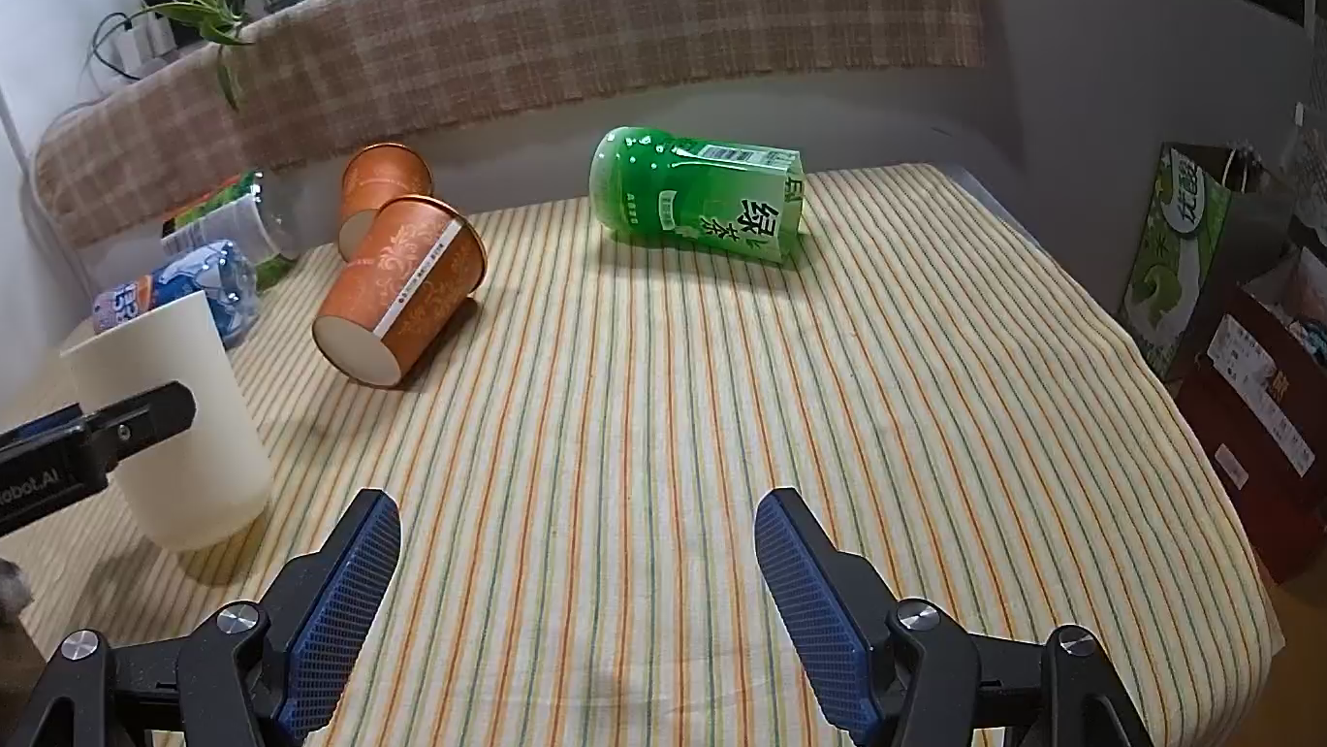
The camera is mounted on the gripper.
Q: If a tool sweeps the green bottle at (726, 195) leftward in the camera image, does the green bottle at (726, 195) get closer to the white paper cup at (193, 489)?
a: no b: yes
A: b
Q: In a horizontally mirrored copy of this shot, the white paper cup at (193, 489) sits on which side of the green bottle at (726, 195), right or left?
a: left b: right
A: b
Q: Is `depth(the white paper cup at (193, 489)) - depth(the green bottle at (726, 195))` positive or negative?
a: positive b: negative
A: b
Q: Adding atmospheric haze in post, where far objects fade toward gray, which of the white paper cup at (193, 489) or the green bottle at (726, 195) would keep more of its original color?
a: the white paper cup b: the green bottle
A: a
